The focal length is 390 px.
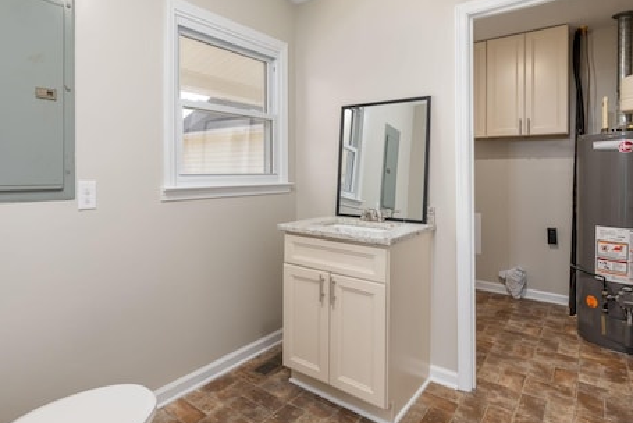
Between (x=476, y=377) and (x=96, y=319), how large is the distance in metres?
2.13

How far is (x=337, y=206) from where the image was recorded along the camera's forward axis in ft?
8.96

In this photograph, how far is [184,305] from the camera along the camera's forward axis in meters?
2.14

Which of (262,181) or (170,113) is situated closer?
(170,113)

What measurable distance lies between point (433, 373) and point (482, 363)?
419mm

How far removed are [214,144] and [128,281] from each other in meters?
0.97

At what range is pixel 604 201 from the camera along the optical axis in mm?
2926

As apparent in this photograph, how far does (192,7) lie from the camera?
79.4 inches

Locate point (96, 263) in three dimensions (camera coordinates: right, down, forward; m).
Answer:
(-1.01, 0.24, 1.71)

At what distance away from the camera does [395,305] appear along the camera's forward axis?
2000 mm

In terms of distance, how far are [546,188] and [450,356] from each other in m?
2.24

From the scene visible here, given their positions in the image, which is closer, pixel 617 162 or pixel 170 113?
pixel 170 113

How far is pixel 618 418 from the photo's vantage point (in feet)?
7.03

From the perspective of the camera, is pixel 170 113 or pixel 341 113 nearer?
pixel 170 113

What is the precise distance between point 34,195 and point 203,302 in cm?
110

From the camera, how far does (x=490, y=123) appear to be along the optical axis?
3.76 meters

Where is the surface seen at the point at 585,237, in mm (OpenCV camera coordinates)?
(1981, 172, 3149)

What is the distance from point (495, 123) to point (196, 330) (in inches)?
125

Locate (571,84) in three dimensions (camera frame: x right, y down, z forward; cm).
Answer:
(223, -115, 361)

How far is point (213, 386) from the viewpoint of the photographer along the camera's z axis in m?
2.27

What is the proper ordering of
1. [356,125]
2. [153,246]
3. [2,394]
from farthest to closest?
1. [356,125]
2. [153,246]
3. [2,394]

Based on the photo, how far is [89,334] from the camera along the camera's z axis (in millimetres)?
1713

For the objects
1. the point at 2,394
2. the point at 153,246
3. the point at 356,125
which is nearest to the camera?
the point at 2,394
